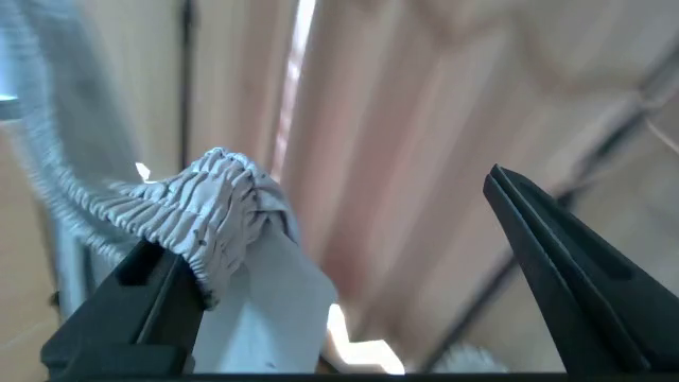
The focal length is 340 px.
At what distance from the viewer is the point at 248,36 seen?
0.712m

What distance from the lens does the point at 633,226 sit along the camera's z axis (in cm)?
58.3

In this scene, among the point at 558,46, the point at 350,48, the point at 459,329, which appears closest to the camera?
the point at 558,46

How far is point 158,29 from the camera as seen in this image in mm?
795

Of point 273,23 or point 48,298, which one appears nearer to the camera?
point 273,23

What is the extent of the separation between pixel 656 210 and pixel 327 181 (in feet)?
2.073

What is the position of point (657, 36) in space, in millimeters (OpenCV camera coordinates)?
(431, -208, 455)

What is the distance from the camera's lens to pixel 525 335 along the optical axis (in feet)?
2.615

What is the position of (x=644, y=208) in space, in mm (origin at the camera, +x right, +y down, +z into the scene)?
(511, 28, 562)

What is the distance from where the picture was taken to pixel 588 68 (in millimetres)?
504

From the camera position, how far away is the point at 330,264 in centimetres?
100.2

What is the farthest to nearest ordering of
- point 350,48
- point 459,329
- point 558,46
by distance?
point 459,329 → point 350,48 → point 558,46

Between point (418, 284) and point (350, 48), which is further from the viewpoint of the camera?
point (418, 284)

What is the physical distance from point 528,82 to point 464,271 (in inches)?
17.56

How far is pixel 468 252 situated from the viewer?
0.776 m

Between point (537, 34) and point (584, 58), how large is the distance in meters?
0.076

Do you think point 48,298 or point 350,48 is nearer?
point 350,48

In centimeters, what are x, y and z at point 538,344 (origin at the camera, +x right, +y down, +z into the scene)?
(47.1, 35.7, 79.3)

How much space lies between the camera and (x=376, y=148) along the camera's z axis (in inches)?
28.40

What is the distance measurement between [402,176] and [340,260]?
1.098 ft

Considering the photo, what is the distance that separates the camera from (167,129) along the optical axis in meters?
0.980

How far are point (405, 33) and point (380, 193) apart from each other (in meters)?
0.339

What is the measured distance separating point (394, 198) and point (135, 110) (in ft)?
2.749
